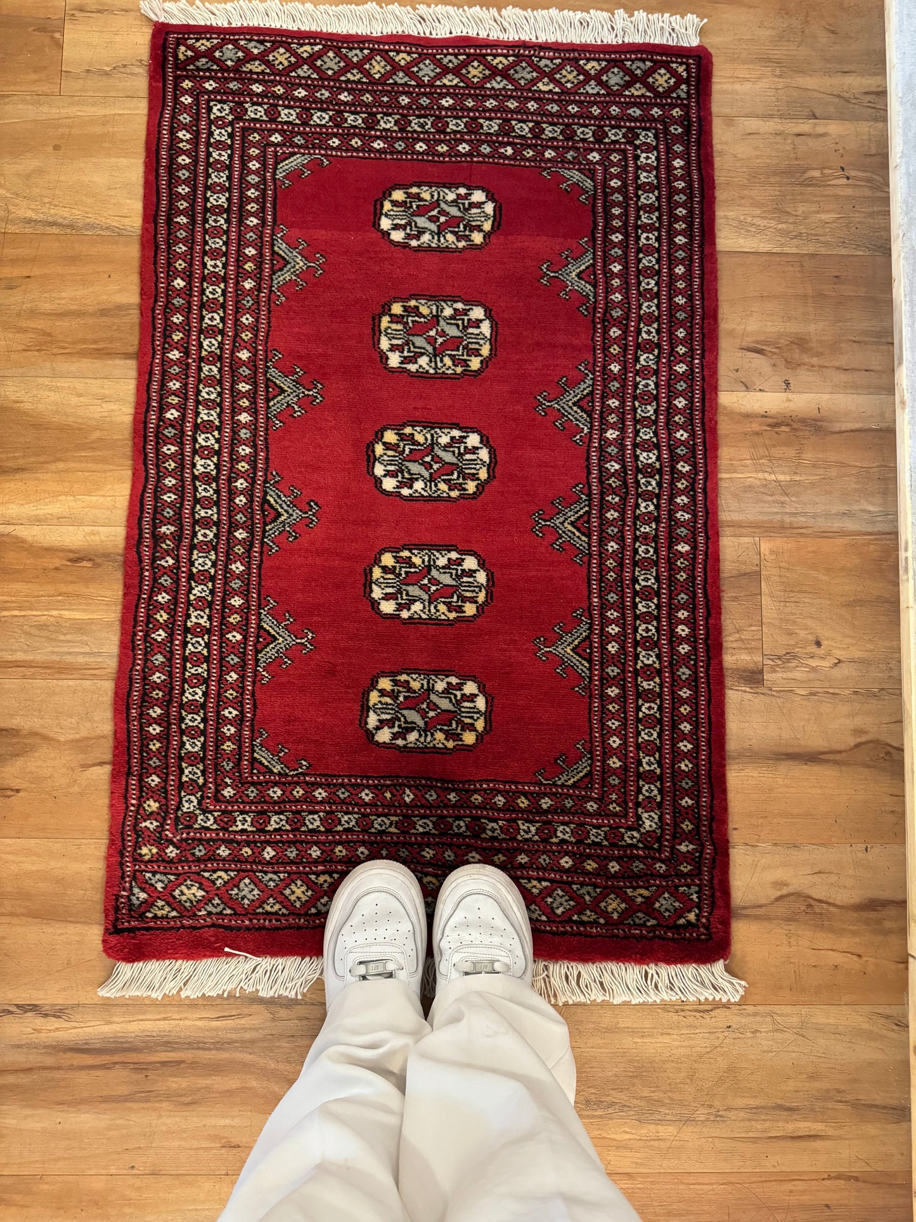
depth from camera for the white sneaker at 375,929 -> 1.092 m
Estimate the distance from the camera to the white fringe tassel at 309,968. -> 1.132 m
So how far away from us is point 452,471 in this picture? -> 1.192 m
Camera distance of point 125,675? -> 1.157 m
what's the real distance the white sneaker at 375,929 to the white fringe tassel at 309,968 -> 0.096 m
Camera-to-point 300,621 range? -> 1.173 m
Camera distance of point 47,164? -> 1.216 m
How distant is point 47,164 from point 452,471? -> 0.561 m
